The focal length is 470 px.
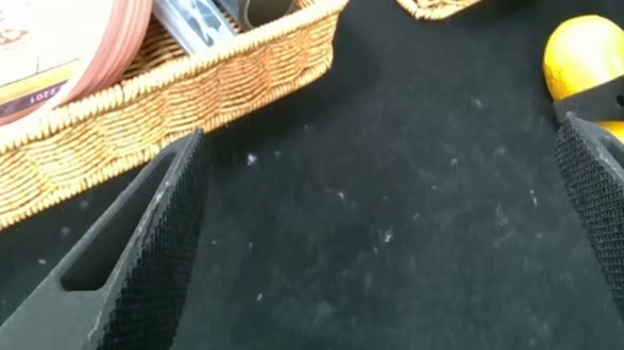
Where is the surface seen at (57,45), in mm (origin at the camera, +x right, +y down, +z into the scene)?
(-120, -61, 227)

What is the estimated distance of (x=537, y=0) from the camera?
361mm

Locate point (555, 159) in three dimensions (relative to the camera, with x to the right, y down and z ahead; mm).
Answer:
(161, -10, 298)

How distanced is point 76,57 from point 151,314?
18.1 centimetres

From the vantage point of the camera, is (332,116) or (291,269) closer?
(291,269)

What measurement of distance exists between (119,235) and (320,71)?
23.1 centimetres

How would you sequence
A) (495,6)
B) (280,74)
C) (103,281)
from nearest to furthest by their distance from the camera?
(103,281) < (280,74) < (495,6)

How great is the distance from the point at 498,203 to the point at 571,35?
0.416ft

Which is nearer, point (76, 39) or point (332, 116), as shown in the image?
point (76, 39)

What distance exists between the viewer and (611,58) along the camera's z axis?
28.5 centimetres

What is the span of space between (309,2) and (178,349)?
0.206 m

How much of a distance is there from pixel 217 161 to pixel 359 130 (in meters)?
0.087

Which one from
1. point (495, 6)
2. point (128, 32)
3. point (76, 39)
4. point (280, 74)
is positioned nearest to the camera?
point (128, 32)

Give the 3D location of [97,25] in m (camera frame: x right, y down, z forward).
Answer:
(-0.083, -0.059, 0.187)

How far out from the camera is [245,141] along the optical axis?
0.278 meters

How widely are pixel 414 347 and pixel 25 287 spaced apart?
188mm

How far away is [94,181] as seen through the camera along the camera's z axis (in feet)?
0.827

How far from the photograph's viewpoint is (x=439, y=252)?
261 millimetres

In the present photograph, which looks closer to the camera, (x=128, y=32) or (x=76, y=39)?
(x=128, y=32)

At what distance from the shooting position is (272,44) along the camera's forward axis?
246mm

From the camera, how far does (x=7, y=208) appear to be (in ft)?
0.753

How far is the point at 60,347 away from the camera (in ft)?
0.224

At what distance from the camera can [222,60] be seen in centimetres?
22.8
